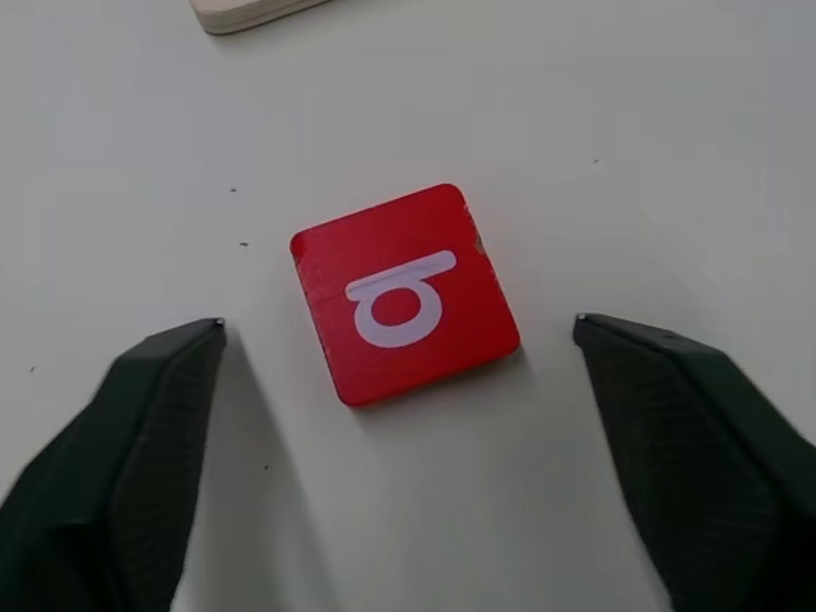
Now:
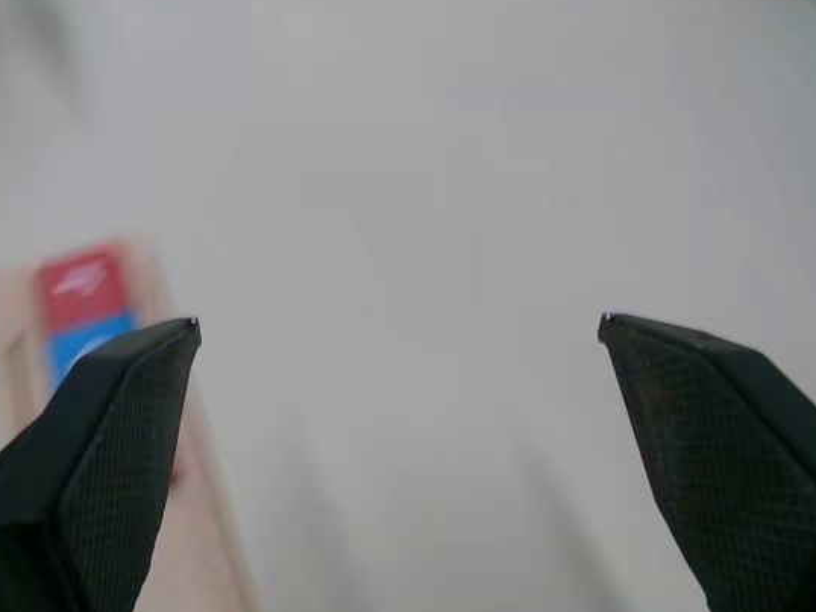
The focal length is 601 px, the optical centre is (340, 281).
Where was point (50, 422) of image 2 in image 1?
on the gripper
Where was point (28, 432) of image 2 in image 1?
on the gripper
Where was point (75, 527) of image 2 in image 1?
on the gripper
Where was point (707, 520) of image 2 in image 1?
on the gripper
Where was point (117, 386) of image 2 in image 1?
on the gripper
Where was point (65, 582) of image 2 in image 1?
on the gripper
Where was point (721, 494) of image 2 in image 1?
on the gripper
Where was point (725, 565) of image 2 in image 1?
on the gripper
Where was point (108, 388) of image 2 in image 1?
on the gripper
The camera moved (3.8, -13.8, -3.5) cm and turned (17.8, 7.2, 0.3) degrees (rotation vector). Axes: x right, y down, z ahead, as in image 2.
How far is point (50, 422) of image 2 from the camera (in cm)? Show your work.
In image 1: it moves with the camera, so can't triangulate
Estimated depth ≈ 6.5 cm
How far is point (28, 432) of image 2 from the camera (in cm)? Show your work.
In image 1: it moves with the camera, so can't triangulate
Estimated depth ≈ 6.5 cm
